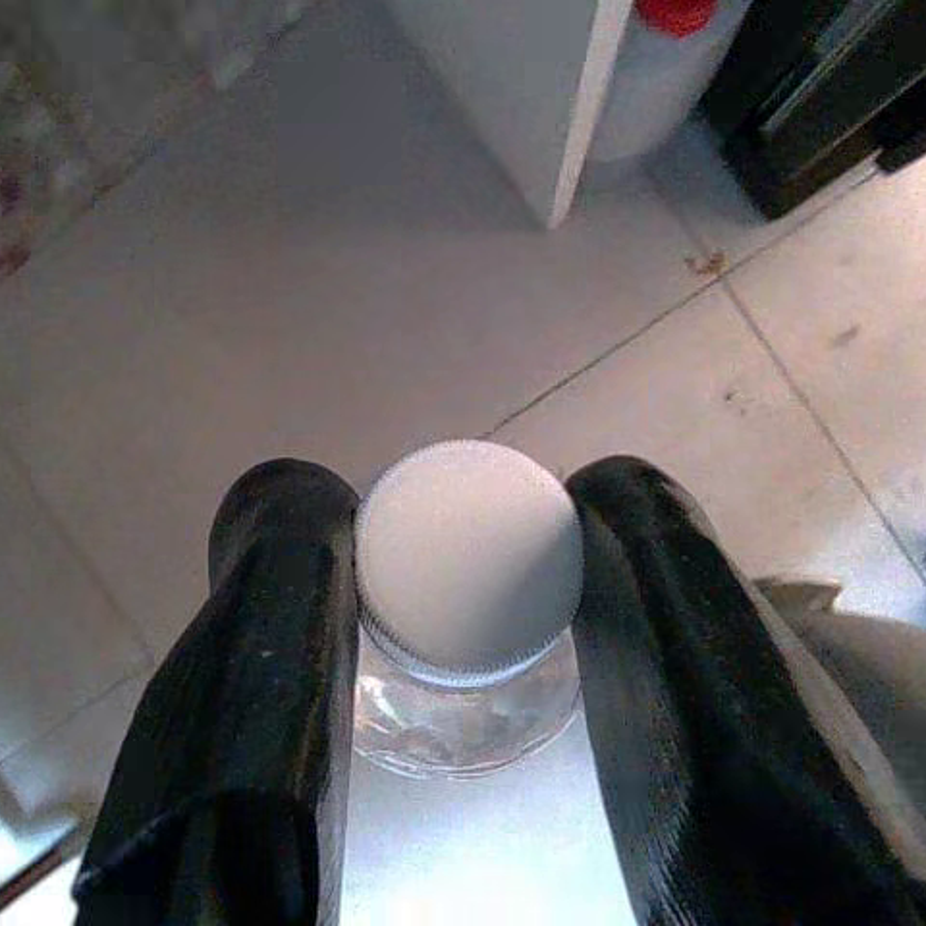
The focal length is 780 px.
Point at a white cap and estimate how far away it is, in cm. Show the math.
Pixel: (467, 531)
Endpoints: (468, 440), (468, 685)
Size in pixels = 685 - 440 = 245 px
Physical size ≈ 2.9 cm
Distance from the camera = focal length * physical size / size in pixels = 780 * 2.9 / 245 = 9.2 cm
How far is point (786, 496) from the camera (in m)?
0.627
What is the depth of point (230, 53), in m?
0.670
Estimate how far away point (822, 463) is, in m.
0.620
